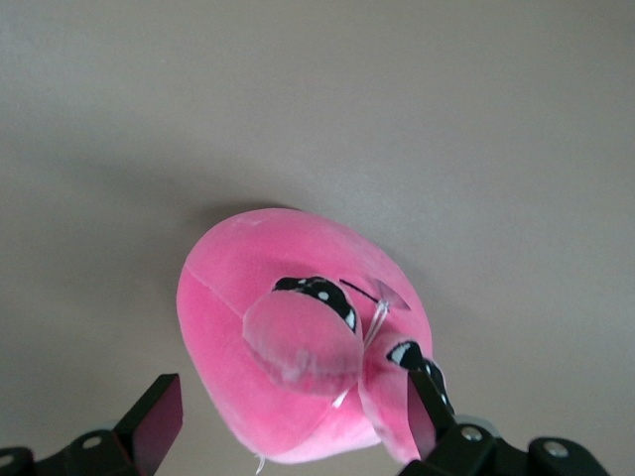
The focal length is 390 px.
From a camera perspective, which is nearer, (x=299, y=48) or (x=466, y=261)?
(x=299, y=48)

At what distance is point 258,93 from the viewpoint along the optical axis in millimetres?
301

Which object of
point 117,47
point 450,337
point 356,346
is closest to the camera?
point 356,346

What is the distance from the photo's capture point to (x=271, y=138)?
0.306 metres

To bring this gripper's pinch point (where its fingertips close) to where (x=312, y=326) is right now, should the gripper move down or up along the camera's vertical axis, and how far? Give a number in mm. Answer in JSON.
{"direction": "up", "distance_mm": 22}

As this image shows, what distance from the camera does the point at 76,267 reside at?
0.309 m

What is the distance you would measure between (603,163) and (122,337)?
0.433 metres

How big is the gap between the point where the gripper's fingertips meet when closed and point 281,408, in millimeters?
34

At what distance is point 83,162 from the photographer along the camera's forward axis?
30.0cm

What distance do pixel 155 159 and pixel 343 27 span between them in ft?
0.594

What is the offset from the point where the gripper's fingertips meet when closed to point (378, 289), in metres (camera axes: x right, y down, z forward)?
(0.044, -0.032, 0.054)

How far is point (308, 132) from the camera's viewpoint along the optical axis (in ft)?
1.008

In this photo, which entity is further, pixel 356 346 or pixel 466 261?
pixel 466 261

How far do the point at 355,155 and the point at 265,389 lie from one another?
0.196 metres

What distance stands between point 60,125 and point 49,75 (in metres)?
0.037

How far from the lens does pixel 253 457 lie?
1.107ft

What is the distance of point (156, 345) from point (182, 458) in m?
0.106

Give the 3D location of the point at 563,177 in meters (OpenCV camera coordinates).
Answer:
(0.207, -0.053, 0.324)

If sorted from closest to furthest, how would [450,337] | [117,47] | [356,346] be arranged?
[356,346] < [117,47] < [450,337]

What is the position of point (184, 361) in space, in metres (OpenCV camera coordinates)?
(-0.115, 0.103, 0.323)

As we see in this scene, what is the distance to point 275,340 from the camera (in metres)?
0.163

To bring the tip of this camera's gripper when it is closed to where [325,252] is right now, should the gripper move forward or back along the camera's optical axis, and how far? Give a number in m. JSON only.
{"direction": "forward", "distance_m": 0.060}

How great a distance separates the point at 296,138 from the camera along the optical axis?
307mm

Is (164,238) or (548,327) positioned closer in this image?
(164,238)

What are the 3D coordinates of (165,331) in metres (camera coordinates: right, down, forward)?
(-0.129, 0.077, 0.320)

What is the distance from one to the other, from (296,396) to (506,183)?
250 millimetres

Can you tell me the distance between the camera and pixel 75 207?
30.4 centimetres
